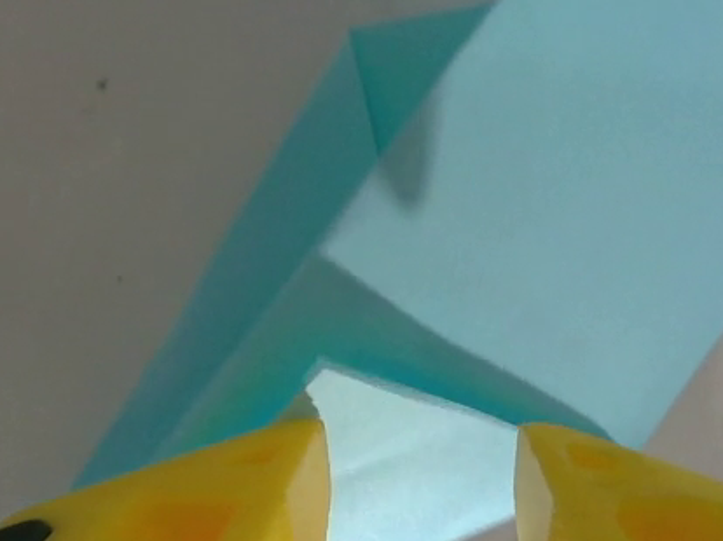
proximity winner point (x=234, y=117) vs point (x=676, y=491) = point (x=676, y=491)
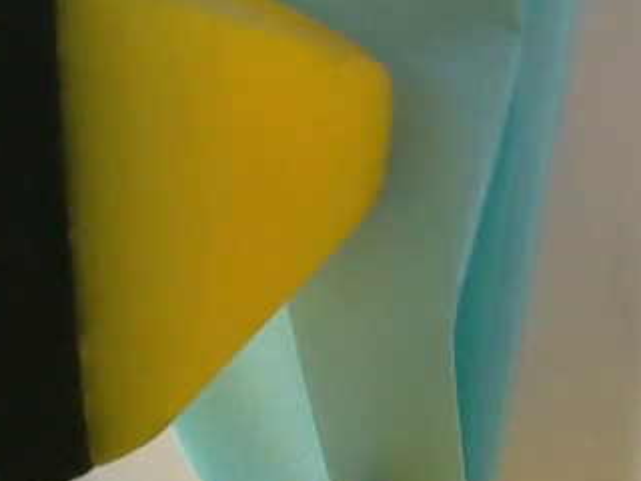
proximity winner point (x=289, y=229) vs point (x=261, y=445) = point (x=289, y=229)
